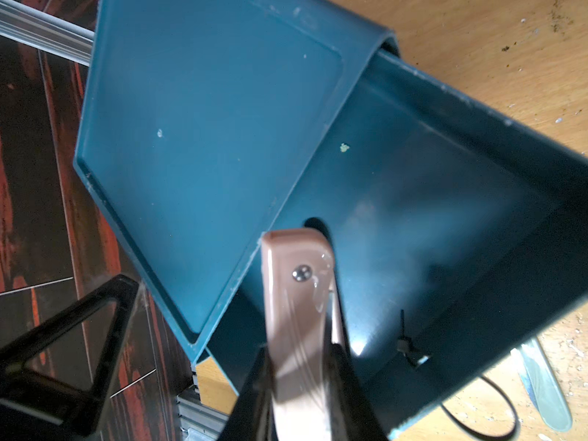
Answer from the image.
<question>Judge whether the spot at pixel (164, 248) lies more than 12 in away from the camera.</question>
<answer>no</answer>
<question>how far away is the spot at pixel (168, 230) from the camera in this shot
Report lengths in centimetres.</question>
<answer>roughly 15.9 cm</answer>
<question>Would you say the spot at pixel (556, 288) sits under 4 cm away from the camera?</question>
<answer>no</answer>
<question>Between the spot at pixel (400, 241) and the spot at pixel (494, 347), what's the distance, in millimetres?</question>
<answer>roughly 74 mm</answer>
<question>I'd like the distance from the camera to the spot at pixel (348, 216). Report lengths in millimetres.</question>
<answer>roughly 164 mm</answer>
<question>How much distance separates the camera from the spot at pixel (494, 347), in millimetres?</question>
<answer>roughly 82 mm</answer>
